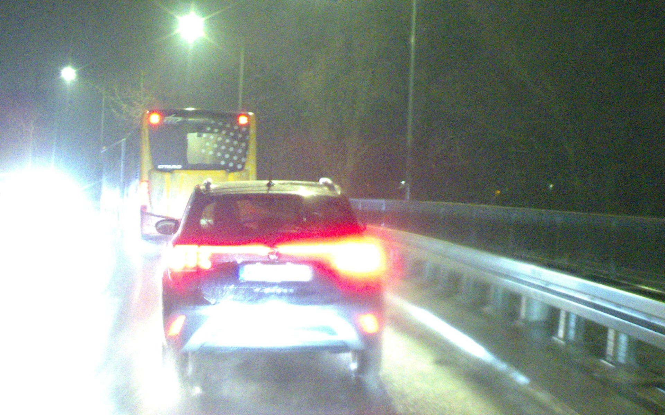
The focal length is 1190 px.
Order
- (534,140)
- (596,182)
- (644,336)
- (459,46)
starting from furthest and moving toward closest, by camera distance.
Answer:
(459,46)
(534,140)
(596,182)
(644,336)

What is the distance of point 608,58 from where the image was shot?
33600 millimetres

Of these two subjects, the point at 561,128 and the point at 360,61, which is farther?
the point at 360,61

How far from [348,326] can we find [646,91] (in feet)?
79.6

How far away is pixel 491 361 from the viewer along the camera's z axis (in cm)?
1019

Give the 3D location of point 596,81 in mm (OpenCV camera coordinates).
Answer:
(7125, -3255, 31795)

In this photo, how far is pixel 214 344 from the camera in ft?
26.7

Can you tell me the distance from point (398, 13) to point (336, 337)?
32.1m

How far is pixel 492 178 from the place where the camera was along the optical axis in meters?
31.3

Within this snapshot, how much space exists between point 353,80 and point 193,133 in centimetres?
1533

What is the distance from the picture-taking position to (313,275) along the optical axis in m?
8.26

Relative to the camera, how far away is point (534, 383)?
8.66 m

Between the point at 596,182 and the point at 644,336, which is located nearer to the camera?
the point at 644,336

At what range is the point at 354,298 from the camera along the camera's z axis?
829 centimetres

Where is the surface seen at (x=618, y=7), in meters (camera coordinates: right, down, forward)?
(7.89, -5.35, 32.52)

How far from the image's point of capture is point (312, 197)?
8.42 m

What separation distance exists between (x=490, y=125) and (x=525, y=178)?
202cm

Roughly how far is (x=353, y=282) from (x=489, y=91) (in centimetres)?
3020

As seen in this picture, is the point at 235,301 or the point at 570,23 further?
the point at 570,23

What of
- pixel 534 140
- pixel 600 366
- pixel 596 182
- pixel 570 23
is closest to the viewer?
pixel 600 366

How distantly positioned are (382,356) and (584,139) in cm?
2722

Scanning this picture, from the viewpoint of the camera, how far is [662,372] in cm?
897

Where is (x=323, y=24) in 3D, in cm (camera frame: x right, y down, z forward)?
(-26, -662, 4422)
